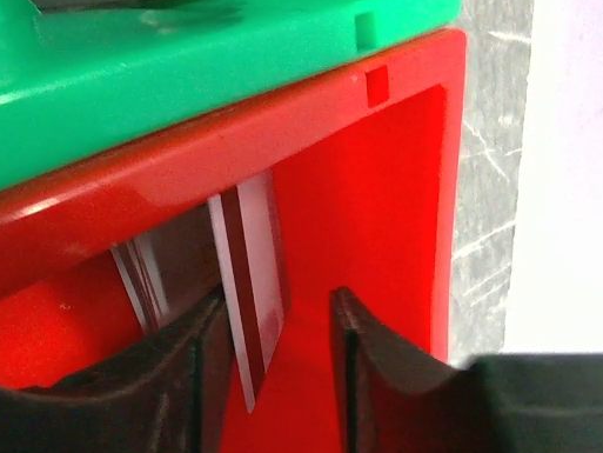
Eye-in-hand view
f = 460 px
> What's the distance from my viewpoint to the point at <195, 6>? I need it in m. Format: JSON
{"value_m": 0.117}
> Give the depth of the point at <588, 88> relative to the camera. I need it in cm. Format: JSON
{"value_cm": 33.0}
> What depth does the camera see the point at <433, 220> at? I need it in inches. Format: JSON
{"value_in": 4.9}
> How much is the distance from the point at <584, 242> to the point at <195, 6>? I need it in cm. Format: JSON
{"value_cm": 38.5}
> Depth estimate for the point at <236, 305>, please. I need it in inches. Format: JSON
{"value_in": 5.4}
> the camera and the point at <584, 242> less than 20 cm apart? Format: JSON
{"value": false}
